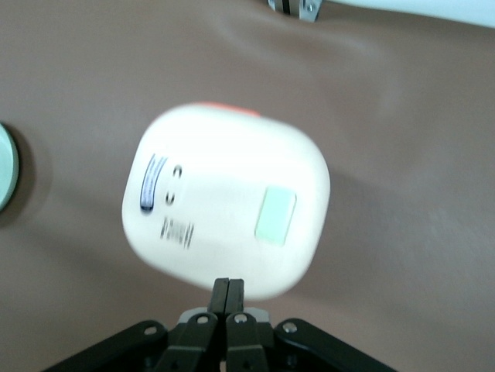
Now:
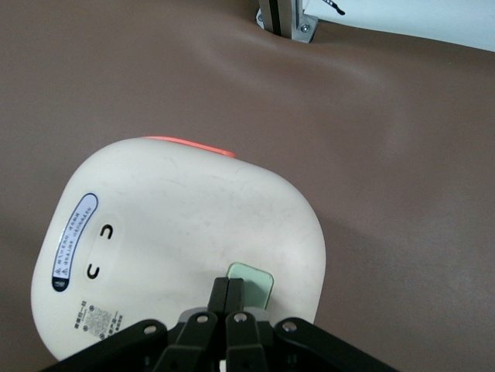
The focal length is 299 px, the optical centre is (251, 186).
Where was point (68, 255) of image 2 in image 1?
[150, 190]
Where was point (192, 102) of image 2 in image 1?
[215, 77]
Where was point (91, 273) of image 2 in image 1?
[168, 201]
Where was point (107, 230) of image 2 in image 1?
[178, 171]
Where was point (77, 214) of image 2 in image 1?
[154, 161]
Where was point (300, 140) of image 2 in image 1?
[308, 106]
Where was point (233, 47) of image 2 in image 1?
[248, 27]
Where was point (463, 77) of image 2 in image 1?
[446, 47]
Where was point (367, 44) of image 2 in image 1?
[365, 20]
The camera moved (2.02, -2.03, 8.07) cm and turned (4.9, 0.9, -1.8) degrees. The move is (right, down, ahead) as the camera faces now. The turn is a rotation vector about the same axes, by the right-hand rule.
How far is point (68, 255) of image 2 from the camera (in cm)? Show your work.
Match in image 1: (150, 190)
Lens distortion: small
With the camera's turn undone = (150, 190) rotated by (-4.9, -0.9, 1.8) degrees = (144, 212)
Parallax in x = 144 - 68 = 76 px
Pixels from centre = 144 - 251 = -107 px
Depth = (focal length * move right - pixels from centre * move ahead) / parallax = (299 * 2.02 - (-107) * 8.07) / 76 = (603.98 - (-863.49)) / 76 = 1467.47 / 76 = 19.3 cm
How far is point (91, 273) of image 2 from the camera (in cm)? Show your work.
Match in image 1: (168, 201)
Lens distortion: small
With the camera's turn undone = (168, 201) rotated by (-4.9, -0.9, 1.8) degrees = (161, 224)
Parallax in x = 161 - 91 = 70 px
Pixels from centre = 161 - 251 = -90 px
Depth = (focal length * move right - pixels from centre * move ahead) / parallax = (299 * 2.02 - (-90) * 8.07) / 70 = (603.98 - (-726.3)) / 70 = 1330.28 / 70 = 19.0 cm
